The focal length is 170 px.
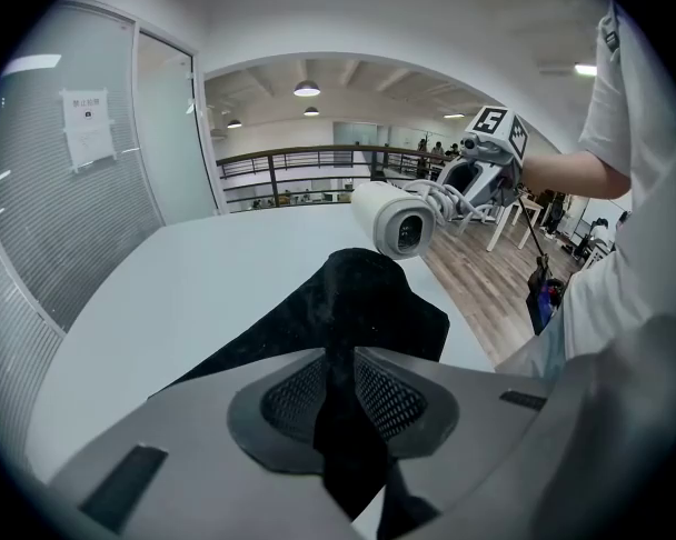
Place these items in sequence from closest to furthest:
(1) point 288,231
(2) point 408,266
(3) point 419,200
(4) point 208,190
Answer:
(3) point 419,200 → (2) point 408,266 → (1) point 288,231 → (4) point 208,190

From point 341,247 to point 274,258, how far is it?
0.148 meters

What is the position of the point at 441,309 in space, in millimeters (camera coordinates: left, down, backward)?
(-163, 63, -235)

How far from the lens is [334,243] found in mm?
381

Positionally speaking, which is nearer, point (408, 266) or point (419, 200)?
point (419, 200)

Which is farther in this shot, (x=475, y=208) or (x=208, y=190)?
(x=208, y=190)

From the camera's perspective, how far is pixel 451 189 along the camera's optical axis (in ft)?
0.651

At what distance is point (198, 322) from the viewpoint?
21.2cm

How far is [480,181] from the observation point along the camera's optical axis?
18.2 centimetres

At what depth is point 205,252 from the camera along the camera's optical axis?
14.25 inches

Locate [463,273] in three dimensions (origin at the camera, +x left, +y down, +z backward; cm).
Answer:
(-157.0, 5.3, -181.7)

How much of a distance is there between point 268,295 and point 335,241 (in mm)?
197

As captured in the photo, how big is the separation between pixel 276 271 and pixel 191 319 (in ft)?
0.555

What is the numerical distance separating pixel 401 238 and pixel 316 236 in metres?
0.261

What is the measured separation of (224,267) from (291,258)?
149 millimetres

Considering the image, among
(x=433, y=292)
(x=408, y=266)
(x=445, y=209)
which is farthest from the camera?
(x=408, y=266)

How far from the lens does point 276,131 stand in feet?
11.537

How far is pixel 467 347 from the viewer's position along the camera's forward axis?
0.600 feet

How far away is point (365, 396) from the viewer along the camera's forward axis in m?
0.081

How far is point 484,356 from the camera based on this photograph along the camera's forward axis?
16.9cm

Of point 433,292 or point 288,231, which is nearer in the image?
point 433,292

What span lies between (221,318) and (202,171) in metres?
2.004

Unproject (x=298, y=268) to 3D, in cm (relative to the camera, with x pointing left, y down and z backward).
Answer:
(7.5, -0.3, -31.3)
